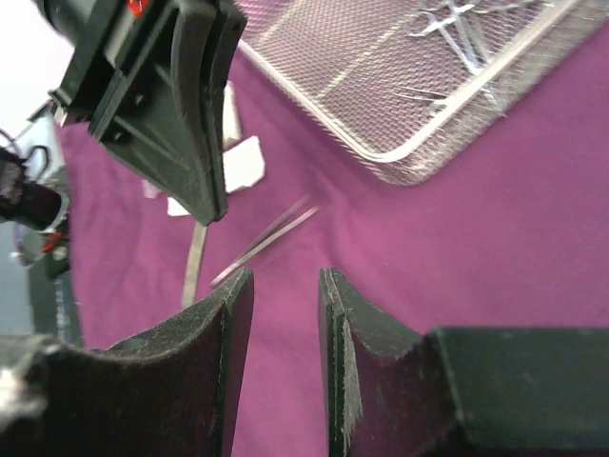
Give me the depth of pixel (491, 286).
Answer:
Estimated at 0.268 m.
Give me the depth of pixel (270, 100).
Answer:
Estimated at 0.444 m.
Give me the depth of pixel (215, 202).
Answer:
Estimated at 0.227 m.
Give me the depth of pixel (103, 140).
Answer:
Estimated at 0.212 m.
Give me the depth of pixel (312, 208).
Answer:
Estimated at 0.358 m.
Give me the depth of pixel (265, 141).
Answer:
Estimated at 0.421 m.
